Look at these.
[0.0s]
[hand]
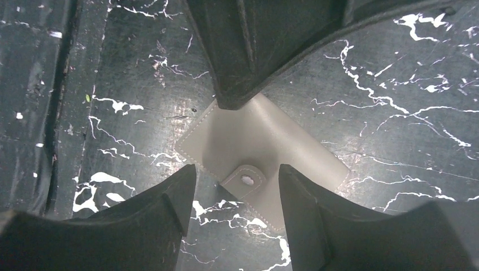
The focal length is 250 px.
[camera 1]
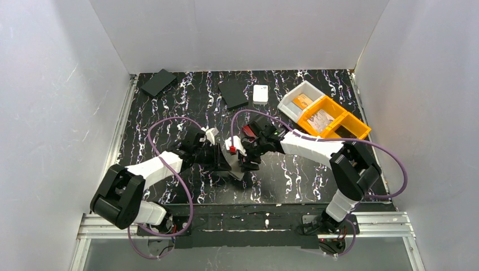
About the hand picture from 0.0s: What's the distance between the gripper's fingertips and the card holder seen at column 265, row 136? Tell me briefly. Around 32 mm, I'd say.
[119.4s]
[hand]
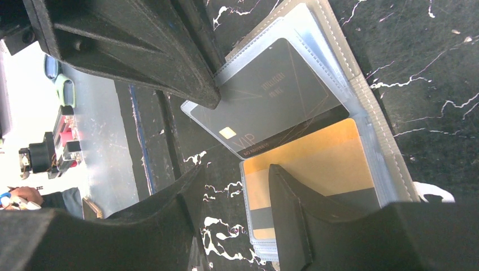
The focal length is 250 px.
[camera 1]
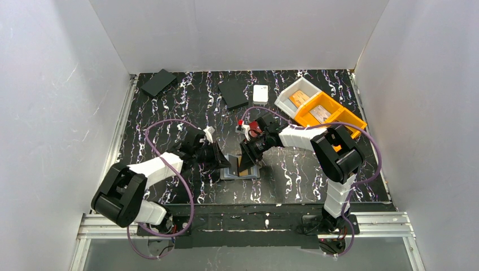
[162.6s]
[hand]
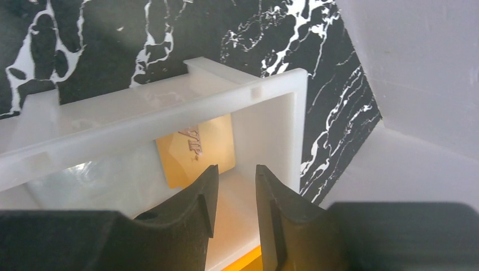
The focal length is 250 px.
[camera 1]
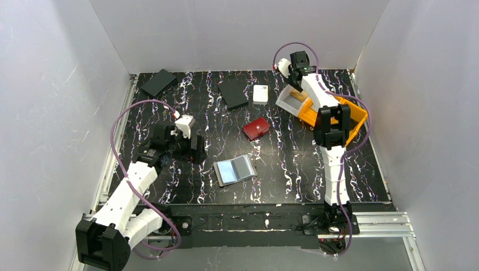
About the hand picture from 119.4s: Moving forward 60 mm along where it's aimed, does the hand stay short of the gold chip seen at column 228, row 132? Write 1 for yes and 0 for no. 0
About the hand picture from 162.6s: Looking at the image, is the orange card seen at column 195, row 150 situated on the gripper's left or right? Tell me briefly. Left, no doubt.
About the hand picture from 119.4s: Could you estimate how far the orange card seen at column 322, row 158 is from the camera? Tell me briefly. Somewhere near 127 mm.
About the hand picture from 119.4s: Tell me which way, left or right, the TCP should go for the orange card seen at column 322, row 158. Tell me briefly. It's right for the orange card seen at column 322, row 158.
